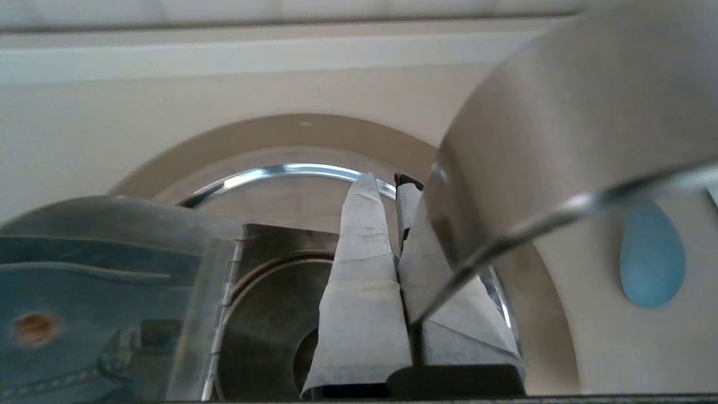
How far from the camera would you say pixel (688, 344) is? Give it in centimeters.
22 cm.

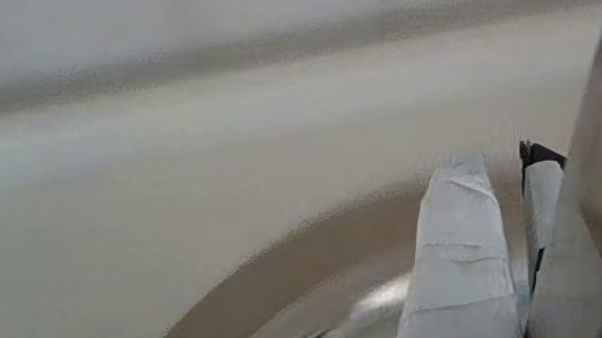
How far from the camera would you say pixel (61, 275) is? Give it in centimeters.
29 cm.

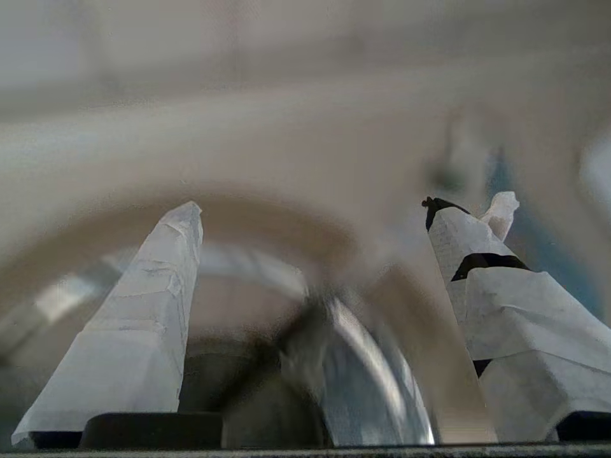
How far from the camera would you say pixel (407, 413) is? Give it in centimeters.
21 cm.

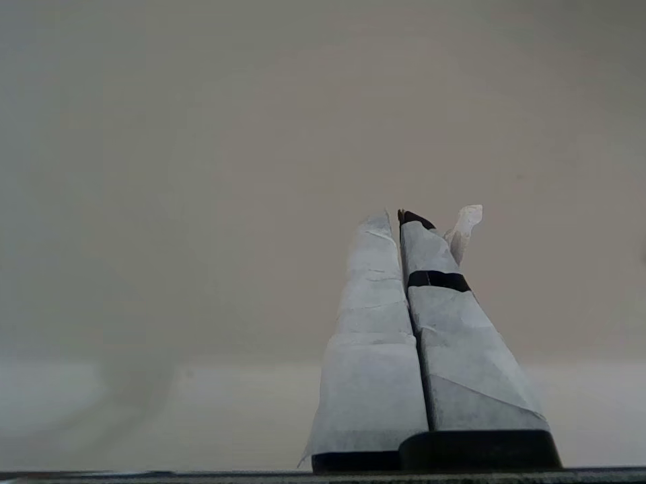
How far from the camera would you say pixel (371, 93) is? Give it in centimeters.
70 cm.

